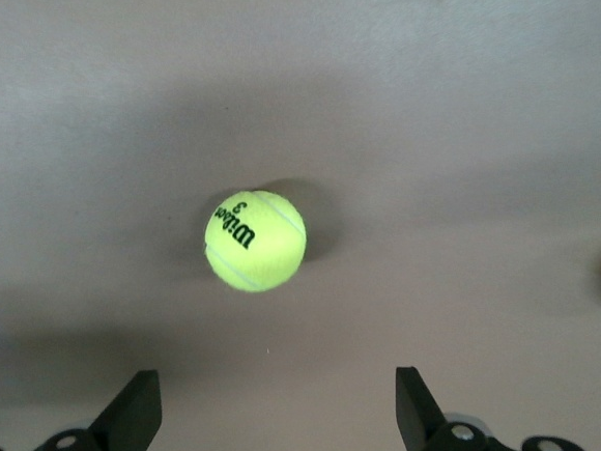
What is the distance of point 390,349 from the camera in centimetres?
34.4

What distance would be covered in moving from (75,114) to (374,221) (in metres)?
0.227

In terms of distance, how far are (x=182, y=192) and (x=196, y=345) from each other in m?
0.141

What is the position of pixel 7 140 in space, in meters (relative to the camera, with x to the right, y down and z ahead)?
(-0.212, -0.061, 0.291)

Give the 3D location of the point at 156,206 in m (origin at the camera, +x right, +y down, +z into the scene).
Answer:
(-0.109, -0.014, 0.305)

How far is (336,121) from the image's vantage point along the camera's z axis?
0.275 m

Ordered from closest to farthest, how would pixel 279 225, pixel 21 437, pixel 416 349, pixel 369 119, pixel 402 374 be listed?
pixel 402 374 < pixel 279 225 < pixel 369 119 < pixel 416 349 < pixel 21 437

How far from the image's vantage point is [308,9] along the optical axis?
25.1cm

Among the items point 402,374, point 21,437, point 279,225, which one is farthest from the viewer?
point 21,437

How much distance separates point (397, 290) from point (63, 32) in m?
0.299

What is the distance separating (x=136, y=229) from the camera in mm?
313

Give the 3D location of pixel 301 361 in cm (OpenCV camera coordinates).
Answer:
(0.1, 12.0, 35.3)

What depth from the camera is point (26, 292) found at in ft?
1.115

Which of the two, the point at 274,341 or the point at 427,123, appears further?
the point at 274,341

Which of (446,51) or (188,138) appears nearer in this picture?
(446,51)

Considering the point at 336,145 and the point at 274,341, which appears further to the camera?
the point at 274,341

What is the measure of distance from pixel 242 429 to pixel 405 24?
1.227ft

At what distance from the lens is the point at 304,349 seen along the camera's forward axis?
1.142 ft

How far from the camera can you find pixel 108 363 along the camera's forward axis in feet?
1.195

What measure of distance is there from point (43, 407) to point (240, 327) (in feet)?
0.741

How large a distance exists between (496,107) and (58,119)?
0.993 feet

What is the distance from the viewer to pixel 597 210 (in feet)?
0.947

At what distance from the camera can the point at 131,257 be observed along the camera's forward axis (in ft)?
1.058
